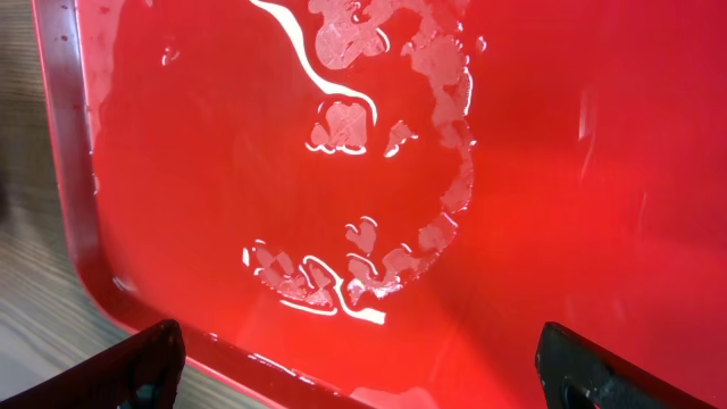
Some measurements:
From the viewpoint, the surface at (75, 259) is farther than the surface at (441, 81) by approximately 4.4 in.
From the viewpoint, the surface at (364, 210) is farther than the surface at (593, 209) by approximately 1.5 in.
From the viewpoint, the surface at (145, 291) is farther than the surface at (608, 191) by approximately 4.9 in.
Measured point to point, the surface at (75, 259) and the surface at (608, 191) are 12.0 in apart.
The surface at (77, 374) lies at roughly 2.5 in from the camera.
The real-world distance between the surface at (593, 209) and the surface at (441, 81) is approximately 2.7 in.
